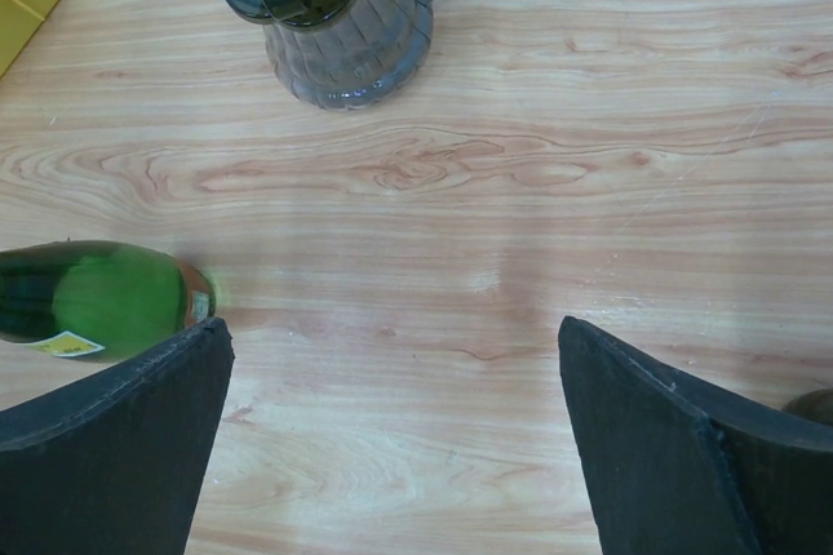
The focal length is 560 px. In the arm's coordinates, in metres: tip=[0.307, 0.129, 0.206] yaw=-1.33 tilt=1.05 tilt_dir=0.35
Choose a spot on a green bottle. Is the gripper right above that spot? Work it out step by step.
Green bottle: at (87, 300)
Going straight down, the gripper lands at: (450, 343)
Offset right in the image ≈ -0.160 m
Offset up in the image ≈ 0.020 m
Image right, in the arm's axes = (cos(yaw), sin(yaw)) = (cos(-1.33), sin(-1.33)) = (0.238, -0.971)
Image up, in the arm's axes = (-sin(yaw), cos(yaw)) = (0.971, 0.238)
Move = offset right × image right + offset up × image up = -0.160 × (0.238, -0.971) + 0.020 × (0.971, 0.238) = (-0.019, 0.160) m
New position = tip + move = (0.307, 0.129) + (-0.019, 0.160) = (0.288, 0.289) m
Distance to move = √((-0.019)² + 0.160²) = 0.161 m
Lined up (within 0.02 m)? 0.161 ≥ 0.02, so no
